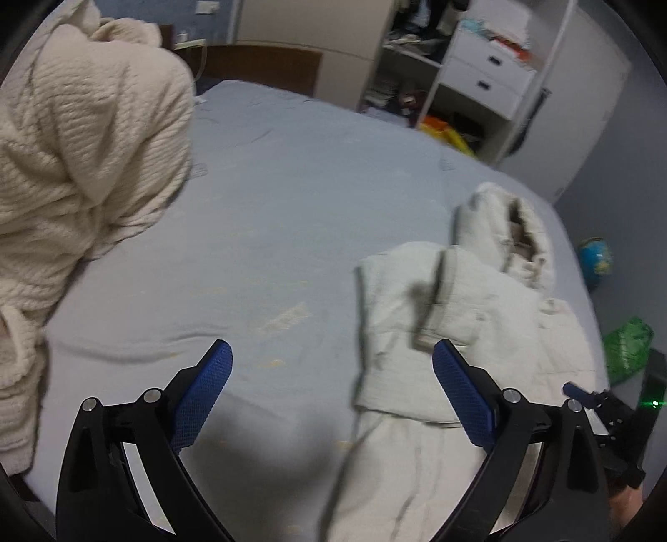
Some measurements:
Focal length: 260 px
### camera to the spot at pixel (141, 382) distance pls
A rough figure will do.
Somewhere near 21 centimetres.

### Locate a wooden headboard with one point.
(259, 67)

